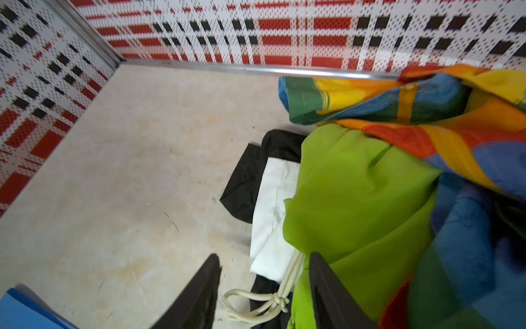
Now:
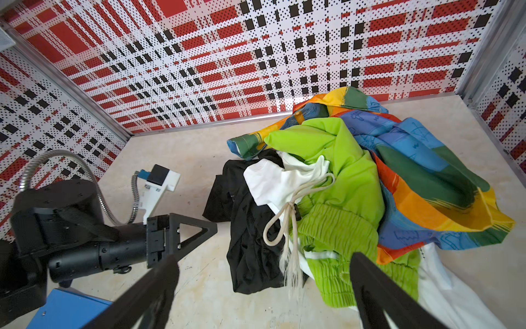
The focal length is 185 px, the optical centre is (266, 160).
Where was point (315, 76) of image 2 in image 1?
[461, 19]
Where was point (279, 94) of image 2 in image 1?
[374, 40]
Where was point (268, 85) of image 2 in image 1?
[363, 19]
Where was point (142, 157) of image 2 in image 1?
[139, 100]
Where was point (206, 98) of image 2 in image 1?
[246, 22]
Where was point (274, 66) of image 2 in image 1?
out of view
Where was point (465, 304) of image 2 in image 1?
out of view
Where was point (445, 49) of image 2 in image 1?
out of view
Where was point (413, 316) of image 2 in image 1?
on the gripper
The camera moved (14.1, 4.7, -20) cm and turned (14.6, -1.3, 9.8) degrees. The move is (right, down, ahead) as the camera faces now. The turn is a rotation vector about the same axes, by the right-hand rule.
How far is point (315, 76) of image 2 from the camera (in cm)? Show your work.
In image 1: (461, 19)
Lens distortion: small, but non-square pixels can throw off triangulation
Depth ~ 53.3 cm
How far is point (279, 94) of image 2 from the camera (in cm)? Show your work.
In image 1: (374, 40)
Lens distortion: small, but non-square pixels can throw off triangulation
Depth ~ 59.5 cm
